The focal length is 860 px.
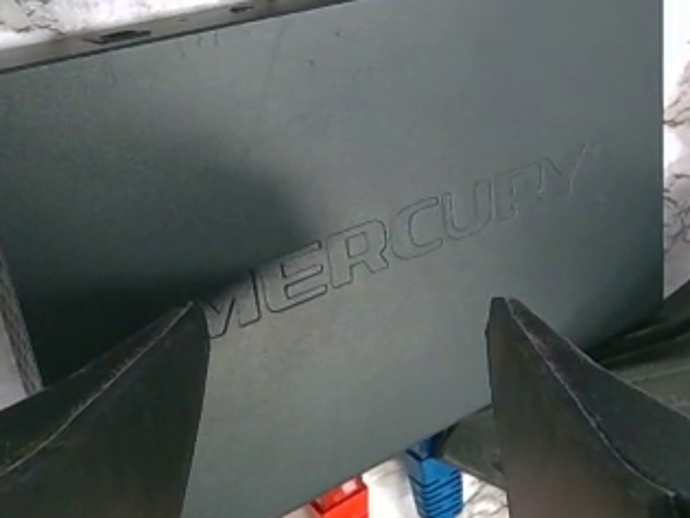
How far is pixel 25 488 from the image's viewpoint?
0.259 ft

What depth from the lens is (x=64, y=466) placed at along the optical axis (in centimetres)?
8.9

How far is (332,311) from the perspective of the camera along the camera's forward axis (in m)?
0.170

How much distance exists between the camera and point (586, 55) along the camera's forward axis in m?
0.190

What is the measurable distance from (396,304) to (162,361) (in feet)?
0.213

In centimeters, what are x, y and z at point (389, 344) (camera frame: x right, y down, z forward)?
(1.0, 1.8, 18.1)

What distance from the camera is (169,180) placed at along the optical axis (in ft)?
0.472

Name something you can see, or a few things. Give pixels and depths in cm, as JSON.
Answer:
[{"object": "red plug", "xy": [343, 514], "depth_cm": 20.0}, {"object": "switch", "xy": [324, 154], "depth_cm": 15.9}]

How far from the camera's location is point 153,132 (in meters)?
0.140

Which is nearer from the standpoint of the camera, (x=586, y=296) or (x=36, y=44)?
(x=36, y=44)

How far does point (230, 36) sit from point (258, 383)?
0.065 meters

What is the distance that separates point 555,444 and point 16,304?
0.087m

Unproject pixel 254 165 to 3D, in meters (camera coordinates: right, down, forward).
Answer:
(-0.016, -0.017, 0.152)

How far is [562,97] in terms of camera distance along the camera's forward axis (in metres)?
0.188

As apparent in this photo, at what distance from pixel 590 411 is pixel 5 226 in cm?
9.0

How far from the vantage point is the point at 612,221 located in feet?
0.689

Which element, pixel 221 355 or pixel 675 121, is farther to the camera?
pixel 675 121

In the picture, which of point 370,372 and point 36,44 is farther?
point 370,372
